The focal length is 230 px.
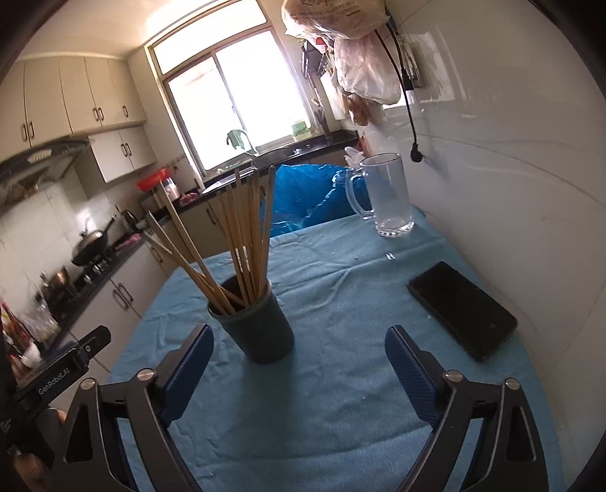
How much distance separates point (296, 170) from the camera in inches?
29.83

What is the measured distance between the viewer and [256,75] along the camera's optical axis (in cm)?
148.1

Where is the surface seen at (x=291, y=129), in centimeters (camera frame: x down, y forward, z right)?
(-111.8, 173.4, -6.4)

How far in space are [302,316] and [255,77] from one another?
2.052 meters

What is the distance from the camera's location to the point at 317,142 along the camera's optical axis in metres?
1.667

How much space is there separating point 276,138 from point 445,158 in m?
1.705

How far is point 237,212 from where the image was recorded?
0.259 m

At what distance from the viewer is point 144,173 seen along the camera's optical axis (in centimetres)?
182.3

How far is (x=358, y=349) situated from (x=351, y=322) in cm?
4.5

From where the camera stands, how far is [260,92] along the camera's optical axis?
157.7 centimetres

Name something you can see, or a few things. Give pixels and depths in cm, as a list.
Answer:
- cup (261, 322): 25.0 cm
- chopsticks (242, 242): 27.1 cm

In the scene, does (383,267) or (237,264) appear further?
(383,267)

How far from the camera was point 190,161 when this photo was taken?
5.953 ft

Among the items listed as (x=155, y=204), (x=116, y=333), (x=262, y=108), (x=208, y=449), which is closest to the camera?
(x=208, y=449)

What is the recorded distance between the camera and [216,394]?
0.855 feet

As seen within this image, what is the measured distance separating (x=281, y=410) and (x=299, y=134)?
1.971 meters

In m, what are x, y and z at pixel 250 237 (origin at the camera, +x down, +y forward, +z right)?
(-0.030, 0.272, -0.057)

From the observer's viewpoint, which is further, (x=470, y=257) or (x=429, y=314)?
(x=470, y=257)
